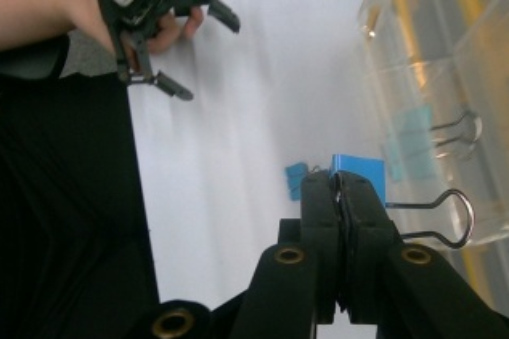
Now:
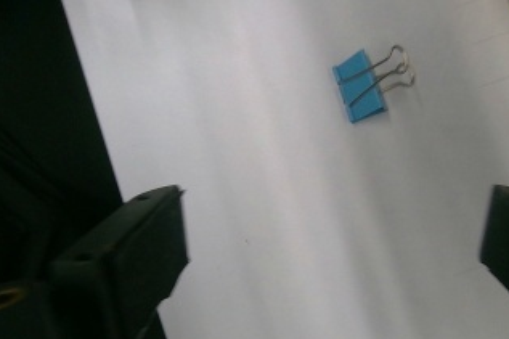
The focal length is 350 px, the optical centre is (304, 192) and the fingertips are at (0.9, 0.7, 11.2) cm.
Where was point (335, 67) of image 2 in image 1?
[287, 167]
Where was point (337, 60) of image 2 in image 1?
[289, 164]
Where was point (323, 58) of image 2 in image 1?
[280, 161]
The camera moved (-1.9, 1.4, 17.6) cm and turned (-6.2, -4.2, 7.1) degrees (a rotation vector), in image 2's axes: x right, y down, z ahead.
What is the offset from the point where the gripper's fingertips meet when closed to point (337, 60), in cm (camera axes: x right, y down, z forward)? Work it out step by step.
In image 1: (289, 164)
Lens distortion: small
With the camera's turn undone = (289, 164) rotated by (6.2, 4.2, -7.1) degrees = (309, 126)
Shift in y = 126 - 60 = 66 px
Pixels from centre = 126 - 192 = -66 px
Depth = (focal length × move down - pixels from centre × move ahead) / shift = (350 × 1.4 - (-66) × 17.6) / 66 = (490 - (-1161.6)) / 66 = 1651.6 / 66 = 25.0 cm
Right of the camera = (x - centre x) × depth / focal length = (337 - 304) × 25.0 / 350 = 2.4 cm
Down from the camera = (y - centre y) × depth / focal length = (60 - 192) × 25.0 / 350 = -9.4 cm
From the fingertips = (right, down, depth) - fingertips = (2.4, -9.4, 25.0) - (0.9, 0.7, 11.2) = (1.5, -10.1, 13.8) cm
Between the fingers? no
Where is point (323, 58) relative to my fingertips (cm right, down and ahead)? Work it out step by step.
In image 1: (280, 161)
Lens distortion: small
With the camera's turn undone = (280, 161) rotated by (6.2, 4.2, -7.1) degrees = (299, 124)
Shift in y = 124 - 58 = 66 px
Pixels from centre = 124 - 192 = -68 px
Depth = (focal length × move down - pixels from centre × move ahead) / shift = (350 × 1.4 - (-68) × 17.6) / 66 = (490 - (-1196.8)) / 66 = 1686.8 / 66 = 25.6 cm
Right of the camera = (x - centre x) × depth / focal length = (323 - 304) × 25.6 / 350 = 1.4 cm
Down from the camera = (y - centre y) × depth / focal length = (58 - 192) × 25.6 / 350 = -9.8 cm
From the fingertips = (right, down, depth) - fingertips = (1.4, -9.8, 25.6) - (0.9, 0.7, 11.2) = (0.5, -10.5, 14.4) cm
Between the fingers? no
